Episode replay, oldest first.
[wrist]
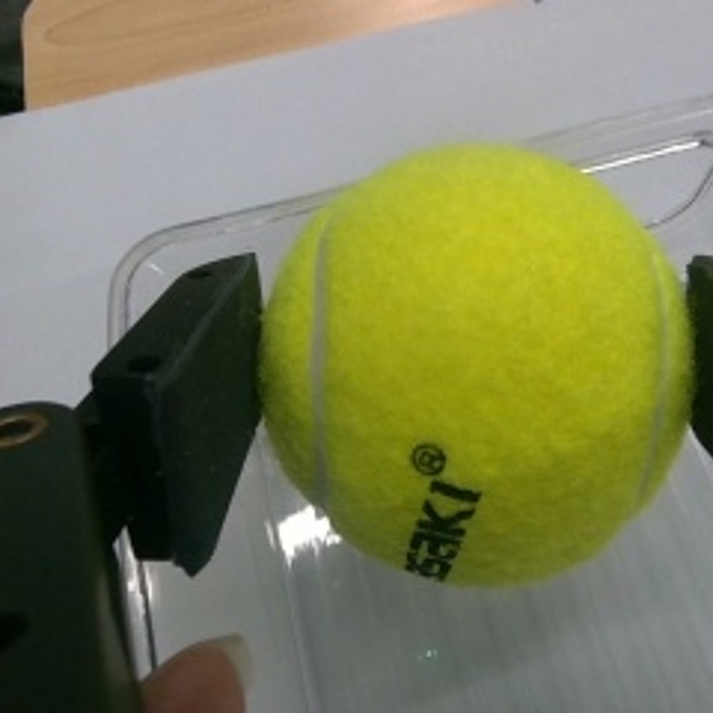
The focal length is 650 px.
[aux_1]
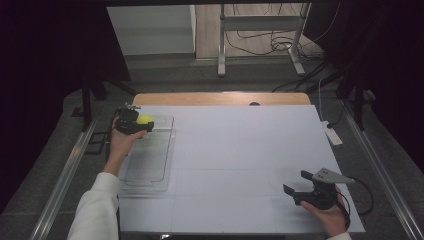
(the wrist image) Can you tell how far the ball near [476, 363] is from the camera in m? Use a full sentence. The distance from the camera to the ball near [476, 363] comes out to 0.08 meters.
